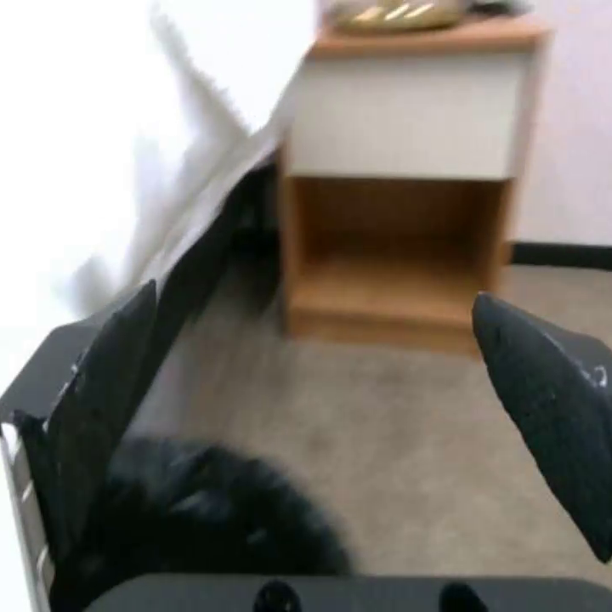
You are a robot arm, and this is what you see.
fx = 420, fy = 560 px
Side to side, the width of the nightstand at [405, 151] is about 15 in.
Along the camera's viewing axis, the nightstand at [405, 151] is 27 in out.
